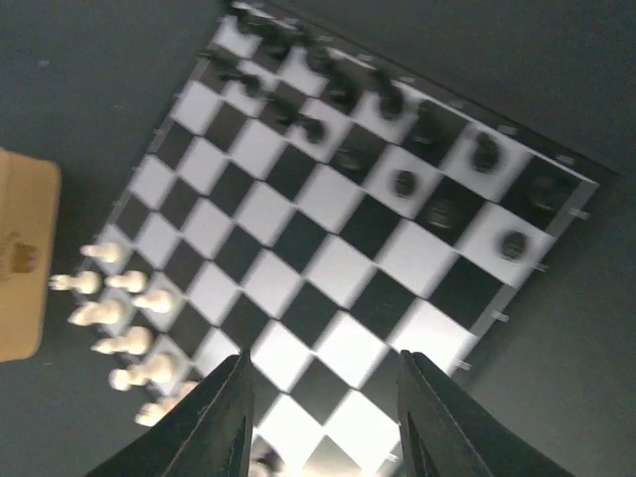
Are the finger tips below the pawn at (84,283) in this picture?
Yes.
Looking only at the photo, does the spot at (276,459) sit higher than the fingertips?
No.
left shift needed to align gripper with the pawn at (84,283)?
Yes.
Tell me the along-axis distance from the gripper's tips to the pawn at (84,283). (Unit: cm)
17.4 centimeters.
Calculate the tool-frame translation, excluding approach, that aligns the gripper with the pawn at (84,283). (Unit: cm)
18.0 centimeters left, 8.6 centimeters down.
